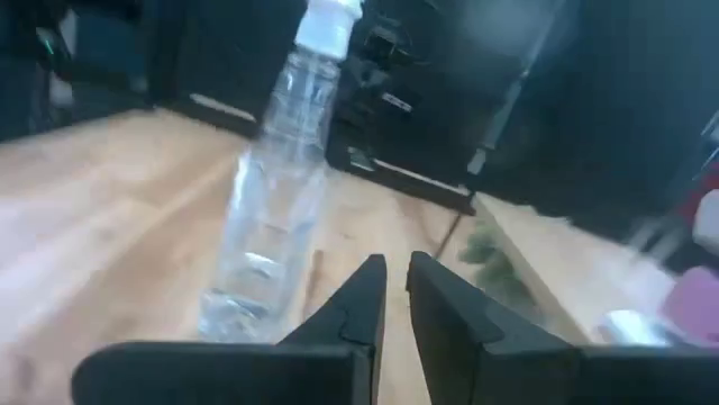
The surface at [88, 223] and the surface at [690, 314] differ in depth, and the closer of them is the surface at [690, 314].
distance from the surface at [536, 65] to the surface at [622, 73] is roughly 19.8 centimeters
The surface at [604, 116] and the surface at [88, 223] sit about 96.8 centimeters from each other.
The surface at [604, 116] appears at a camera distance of 82.0 centimeters.
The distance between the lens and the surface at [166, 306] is 28.7 centimeters.
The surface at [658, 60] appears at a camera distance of 77.8 centimeters.
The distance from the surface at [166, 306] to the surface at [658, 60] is 101.5 centimeters.
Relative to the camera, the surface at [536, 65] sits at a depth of 77.3 centimeters.
